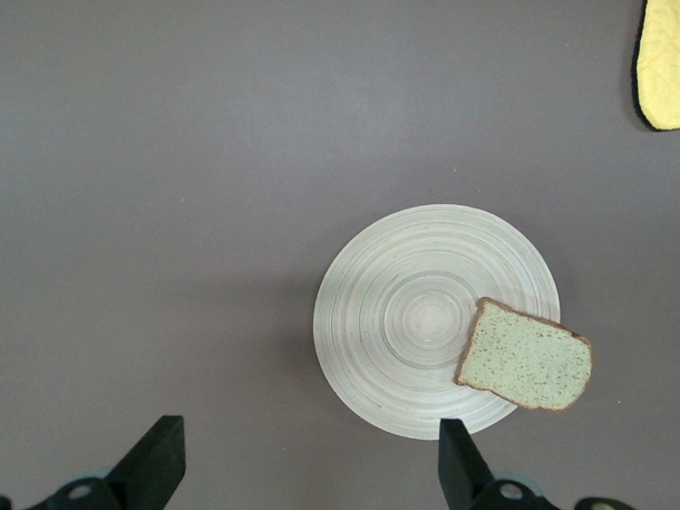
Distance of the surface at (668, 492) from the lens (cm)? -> 58.4 cm
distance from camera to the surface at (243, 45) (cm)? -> 50.8 cm
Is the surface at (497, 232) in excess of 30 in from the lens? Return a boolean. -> false
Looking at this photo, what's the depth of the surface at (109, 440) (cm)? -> 58.4 cm
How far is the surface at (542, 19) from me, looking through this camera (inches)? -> 19.6 in
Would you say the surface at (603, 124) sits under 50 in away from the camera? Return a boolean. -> true
